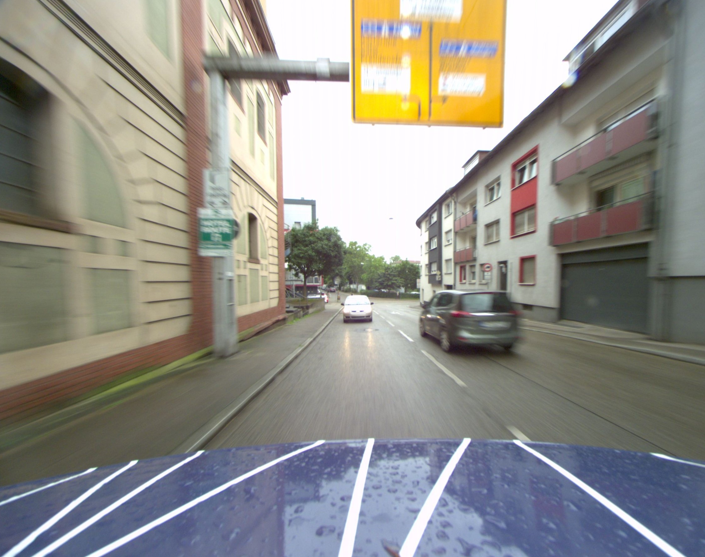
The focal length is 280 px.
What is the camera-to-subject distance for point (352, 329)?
13512mm

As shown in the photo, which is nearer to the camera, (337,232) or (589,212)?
(589,212)

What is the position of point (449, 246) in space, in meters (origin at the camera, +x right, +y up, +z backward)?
(9.55, 3.03, -27.40)

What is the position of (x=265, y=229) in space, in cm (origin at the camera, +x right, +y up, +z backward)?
(-340, 191, -1170)

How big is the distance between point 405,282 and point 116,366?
68346 millimetres

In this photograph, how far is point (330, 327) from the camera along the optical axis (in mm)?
14973

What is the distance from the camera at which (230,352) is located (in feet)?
22.5

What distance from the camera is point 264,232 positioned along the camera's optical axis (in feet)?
37.7

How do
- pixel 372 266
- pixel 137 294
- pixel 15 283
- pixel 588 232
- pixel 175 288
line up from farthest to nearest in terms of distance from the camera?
pixel 372 266 > pixel 588 232 > pixel 175 288 > pixel 137 294 > pixel 15 283

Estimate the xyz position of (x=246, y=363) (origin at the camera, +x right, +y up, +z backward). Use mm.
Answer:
(-2466, -2016, -6751)

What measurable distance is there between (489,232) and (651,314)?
12.2 metres

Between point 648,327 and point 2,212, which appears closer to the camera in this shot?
point 2,212

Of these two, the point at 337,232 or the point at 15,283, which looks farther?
the point at 337,232

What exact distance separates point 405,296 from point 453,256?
47.1 metres

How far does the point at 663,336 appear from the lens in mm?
7773

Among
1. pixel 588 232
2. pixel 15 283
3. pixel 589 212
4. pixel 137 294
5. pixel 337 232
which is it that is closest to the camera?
pixel 15 283

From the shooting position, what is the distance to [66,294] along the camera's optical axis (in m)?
3.92

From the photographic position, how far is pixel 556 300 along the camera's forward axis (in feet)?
41.0

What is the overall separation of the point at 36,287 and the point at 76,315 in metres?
0.58

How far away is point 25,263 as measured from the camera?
3502 mm

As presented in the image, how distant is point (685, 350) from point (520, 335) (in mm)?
6255

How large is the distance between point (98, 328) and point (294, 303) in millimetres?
21422

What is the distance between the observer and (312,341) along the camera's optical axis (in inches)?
398
